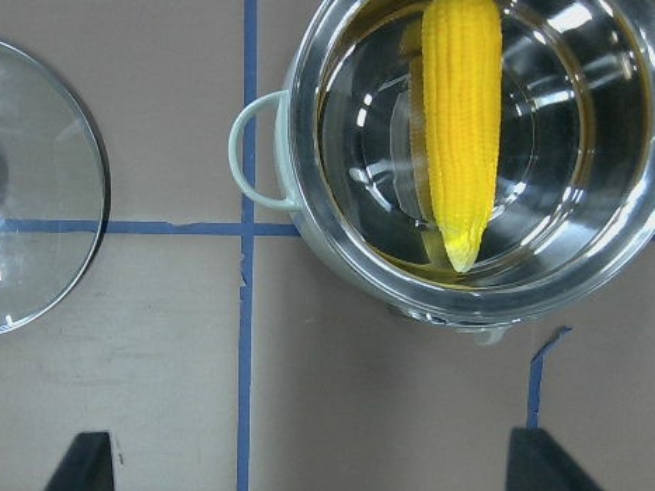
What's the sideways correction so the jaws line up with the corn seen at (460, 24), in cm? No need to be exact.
Right by 11 cm
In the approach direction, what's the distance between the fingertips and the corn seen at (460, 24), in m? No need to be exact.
0.29 m
